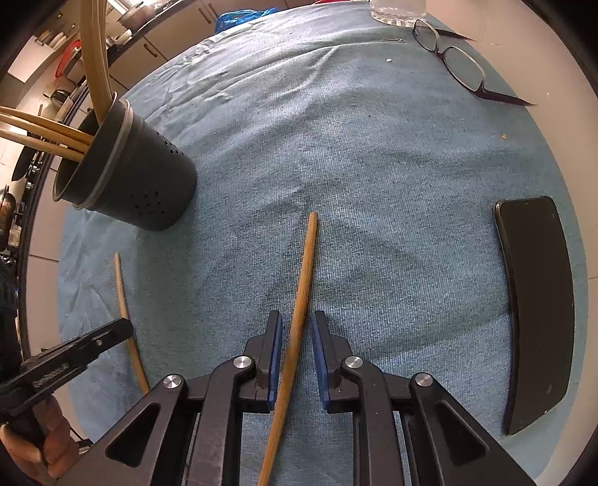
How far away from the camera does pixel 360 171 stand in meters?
0.135

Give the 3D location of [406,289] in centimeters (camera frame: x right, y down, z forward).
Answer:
(6.2, 1.7, 11.6)

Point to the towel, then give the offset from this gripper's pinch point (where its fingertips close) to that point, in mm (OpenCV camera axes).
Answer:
(336, 149), offset (27, -111, 12)

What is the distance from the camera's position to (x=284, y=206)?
0.144 meters

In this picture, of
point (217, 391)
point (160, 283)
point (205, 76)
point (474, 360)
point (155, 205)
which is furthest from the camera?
point (205, 76)

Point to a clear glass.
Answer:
(395,11)

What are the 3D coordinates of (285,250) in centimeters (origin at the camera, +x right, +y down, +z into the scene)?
(-0.6, -0.5, 13.9)

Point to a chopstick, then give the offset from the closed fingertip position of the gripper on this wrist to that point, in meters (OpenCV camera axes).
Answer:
(305, 269), offset (0.005, -0.030, 0.003)

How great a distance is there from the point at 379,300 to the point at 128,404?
0.862ft

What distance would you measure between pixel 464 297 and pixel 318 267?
0.090 m

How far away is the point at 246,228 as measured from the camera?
0.489 feet

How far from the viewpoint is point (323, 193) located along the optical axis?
5.47 inches

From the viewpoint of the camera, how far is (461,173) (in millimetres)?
115

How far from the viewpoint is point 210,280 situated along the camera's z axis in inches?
5.90

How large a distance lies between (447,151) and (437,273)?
8.6 cm

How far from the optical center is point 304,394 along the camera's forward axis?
120 millimetres

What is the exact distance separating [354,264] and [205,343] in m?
0.112

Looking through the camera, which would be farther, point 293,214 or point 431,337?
point 293,214

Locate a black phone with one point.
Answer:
(538,299)

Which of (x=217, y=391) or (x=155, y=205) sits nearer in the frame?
(x=217, y=391)

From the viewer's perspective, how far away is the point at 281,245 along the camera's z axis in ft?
0.460
